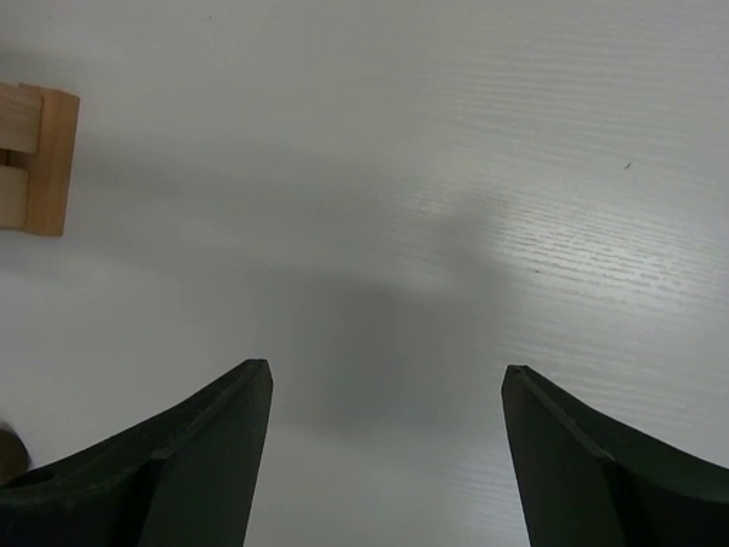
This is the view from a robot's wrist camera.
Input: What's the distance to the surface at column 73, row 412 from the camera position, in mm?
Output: 313 mm
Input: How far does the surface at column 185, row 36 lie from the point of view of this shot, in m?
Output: 0.289 m
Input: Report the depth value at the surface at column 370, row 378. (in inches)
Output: 11.1 in
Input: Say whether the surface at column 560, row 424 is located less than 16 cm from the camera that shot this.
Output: yes
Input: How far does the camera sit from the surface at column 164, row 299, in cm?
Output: 29.9 cm
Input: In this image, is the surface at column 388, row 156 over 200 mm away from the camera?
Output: yes
